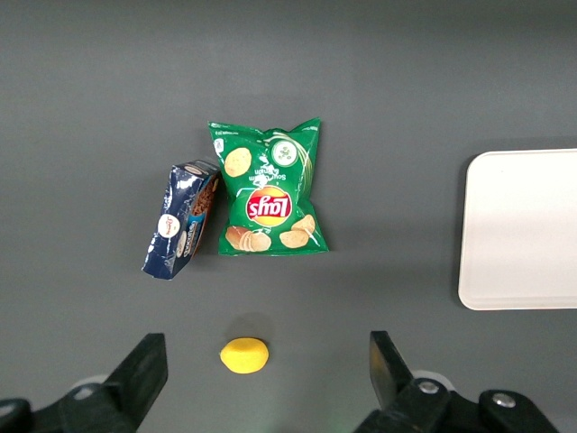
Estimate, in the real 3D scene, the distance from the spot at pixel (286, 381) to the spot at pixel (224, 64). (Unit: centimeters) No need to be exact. 53cm
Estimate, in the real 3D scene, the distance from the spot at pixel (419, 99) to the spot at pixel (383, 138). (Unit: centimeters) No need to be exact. 7cm
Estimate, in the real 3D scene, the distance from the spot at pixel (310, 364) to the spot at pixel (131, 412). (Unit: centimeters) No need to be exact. 54cm
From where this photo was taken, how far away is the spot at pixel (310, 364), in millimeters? 614mm
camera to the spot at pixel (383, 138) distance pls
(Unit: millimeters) 521mm
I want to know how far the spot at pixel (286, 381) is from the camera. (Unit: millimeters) 624mm
